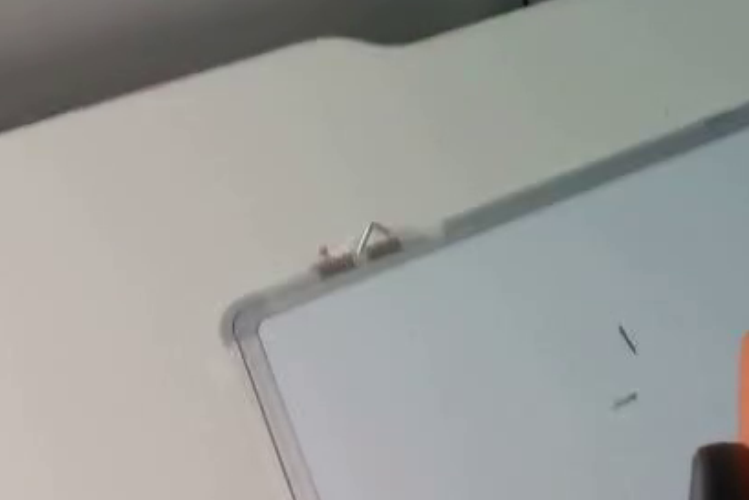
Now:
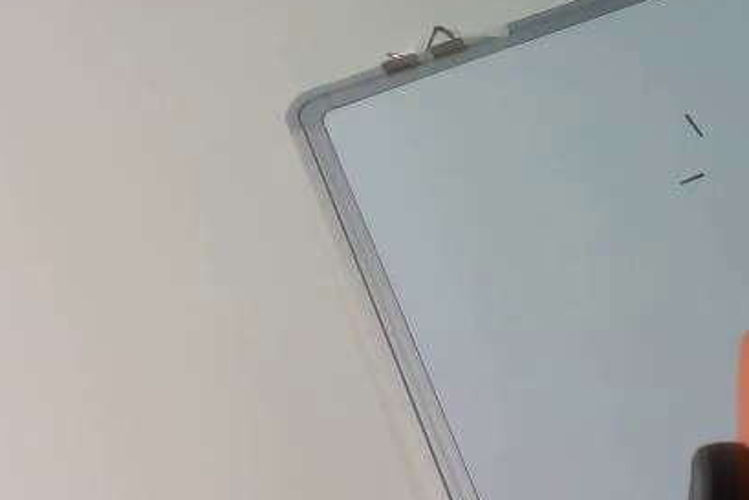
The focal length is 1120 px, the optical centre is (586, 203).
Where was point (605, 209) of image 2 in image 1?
[538, 436]
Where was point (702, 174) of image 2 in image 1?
[634, 396]
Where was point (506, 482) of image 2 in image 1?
out of view
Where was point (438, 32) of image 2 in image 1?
[374, 228]
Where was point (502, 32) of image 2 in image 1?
[438, 229]
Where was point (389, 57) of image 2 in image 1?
[323, 257]
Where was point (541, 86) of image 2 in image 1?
[476, 293]
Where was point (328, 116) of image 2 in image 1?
[263, 325]
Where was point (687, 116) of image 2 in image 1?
[621, 328]
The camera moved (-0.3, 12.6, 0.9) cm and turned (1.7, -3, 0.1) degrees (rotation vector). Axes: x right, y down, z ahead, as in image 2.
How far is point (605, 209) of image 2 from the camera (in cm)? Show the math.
In image 1: (538, 436)
Lens distortion: small
Corrected for the turn = (538, 436) rotated by (-1.7, 3, -0.1) degrees = (597, 471)
Parallax in y = 471 - 209 = 262 px
Pixels from centre = 471 - 203 = 268 px
Depth = (focal length * move down - pixels from centre * move ahead) / parallax = (1120 * 12.6 - 268 * 0.9) / 262 = (14112 - 241.2) / 262 = 13870.8 / 262 = 52.9 cm
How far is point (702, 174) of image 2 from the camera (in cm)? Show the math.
In image 1: (634, 396)
Lens distortion: small
Corrected for the turn = (634, 396) rotated by (-1.7, 3, -0.1) degrees = (694, 431)
Parallax in y = 431 - 174 = 257 px
Pixels from centre = 431 - 203 = 228 px
Depth = (focal length * move down - pixels from centre * move ahead) / parallax = (1120 * 12.6 - 228 * 0.9) / 257 = (14112 - 205.2) / 257 = 13906.8 / 257 = 54.1 cm
